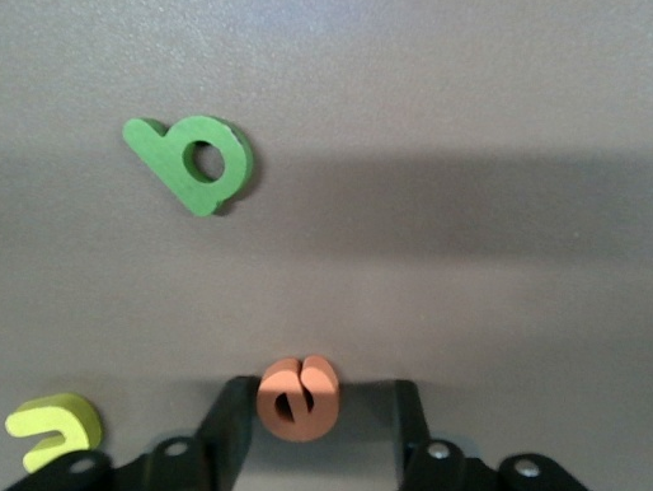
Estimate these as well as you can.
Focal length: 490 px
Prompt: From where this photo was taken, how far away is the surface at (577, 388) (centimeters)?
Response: The camera is separated from the surface at (577, 388) by 14.8cm.

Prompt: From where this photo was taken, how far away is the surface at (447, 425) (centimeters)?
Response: The camera is separated from the surface at (447, 425) by 15.6cm.

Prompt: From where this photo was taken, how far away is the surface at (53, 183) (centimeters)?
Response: The camera is separated from the surface at (53, 183) by 14.7cm.

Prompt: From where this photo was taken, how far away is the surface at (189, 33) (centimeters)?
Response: The camera is separated from the surface at (189, 33) by 13.2cm.

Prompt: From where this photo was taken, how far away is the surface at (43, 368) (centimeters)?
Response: The camera is separated from the surface at (43, 368) by 16.4cm.

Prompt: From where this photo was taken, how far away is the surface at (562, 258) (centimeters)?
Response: The camera is separated from the surface at (562, 258) by 13.8cm.

